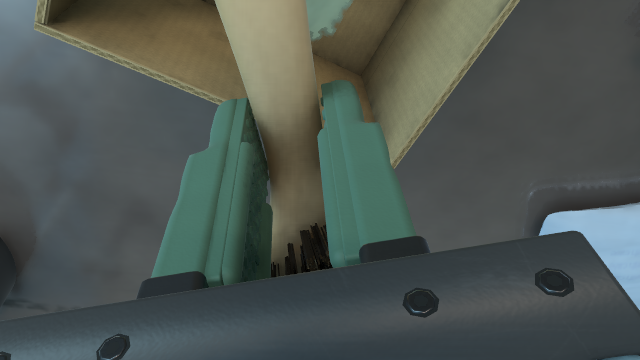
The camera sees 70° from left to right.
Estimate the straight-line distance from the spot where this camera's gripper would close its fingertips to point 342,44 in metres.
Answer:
0.16

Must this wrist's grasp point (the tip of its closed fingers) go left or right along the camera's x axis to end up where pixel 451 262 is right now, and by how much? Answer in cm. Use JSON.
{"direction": "right", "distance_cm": 2.8}

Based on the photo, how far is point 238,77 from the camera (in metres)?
0.22

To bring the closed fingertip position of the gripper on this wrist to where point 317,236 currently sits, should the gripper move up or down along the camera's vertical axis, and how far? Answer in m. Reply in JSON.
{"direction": "down", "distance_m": 0.037}

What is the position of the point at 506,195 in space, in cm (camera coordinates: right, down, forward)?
(15.7, 1.3, 38.2)

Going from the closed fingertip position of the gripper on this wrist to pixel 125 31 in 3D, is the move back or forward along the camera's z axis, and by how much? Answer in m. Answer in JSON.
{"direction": "forward", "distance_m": 0.046}

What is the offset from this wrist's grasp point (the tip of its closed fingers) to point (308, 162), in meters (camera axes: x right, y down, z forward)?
(0.005, 0.012, -0.007)

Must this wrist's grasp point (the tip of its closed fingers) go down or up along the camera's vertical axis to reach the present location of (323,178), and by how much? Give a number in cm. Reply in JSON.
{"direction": "down", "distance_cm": 1.7}

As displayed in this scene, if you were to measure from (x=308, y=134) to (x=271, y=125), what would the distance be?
0.039ft

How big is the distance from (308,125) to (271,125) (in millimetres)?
11

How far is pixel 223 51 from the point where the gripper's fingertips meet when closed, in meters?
0.10

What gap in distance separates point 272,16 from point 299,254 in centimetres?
8.8

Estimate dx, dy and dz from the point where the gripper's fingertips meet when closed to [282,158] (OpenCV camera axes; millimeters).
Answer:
(-3, 11, -10)

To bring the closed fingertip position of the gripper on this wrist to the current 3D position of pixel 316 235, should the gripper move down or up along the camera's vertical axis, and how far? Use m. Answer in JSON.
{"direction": "down", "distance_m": 0.037}

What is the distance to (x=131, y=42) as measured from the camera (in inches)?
7.61

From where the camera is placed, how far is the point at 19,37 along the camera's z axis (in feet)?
0.92

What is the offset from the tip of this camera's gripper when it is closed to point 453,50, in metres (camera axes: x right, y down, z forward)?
(0.069, -0.040, 0.051)

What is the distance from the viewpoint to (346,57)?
29.6 cm

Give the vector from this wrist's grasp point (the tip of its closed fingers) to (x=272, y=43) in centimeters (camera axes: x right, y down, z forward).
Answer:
(-0.3, -1.8, -3.3)

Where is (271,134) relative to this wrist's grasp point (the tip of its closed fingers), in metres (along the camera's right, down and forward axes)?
(-0.005, 0.004, -0.016)
